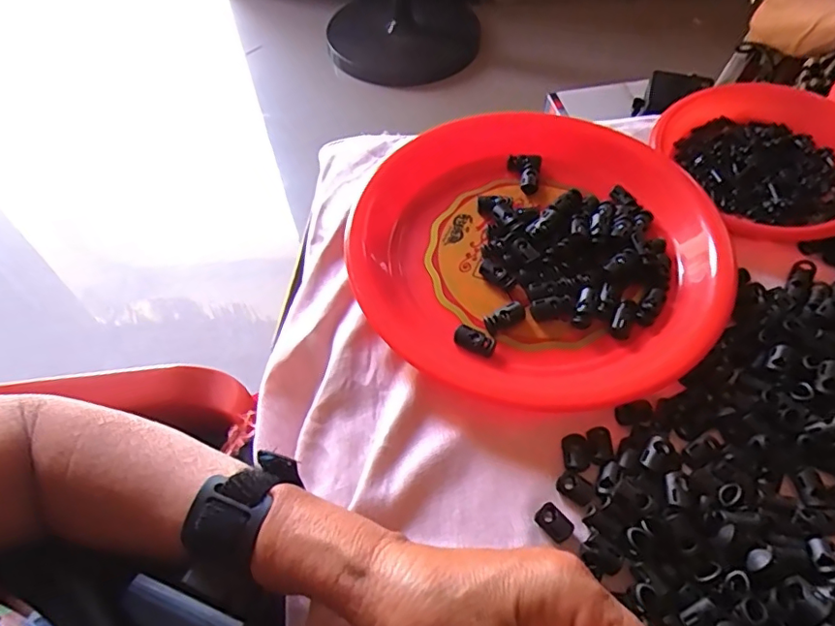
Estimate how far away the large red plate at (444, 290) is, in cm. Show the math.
Opposite edges: (345, 263), (737, 263)
Physical size ≈ 28.6 cm
Size in pixels = 737 - 345 = 392 px
Focal length ≈ 540 px
Distance from the camera = focal length * physical size / size in pixels = 540 * 28.6 / 392 = 39.4 cm
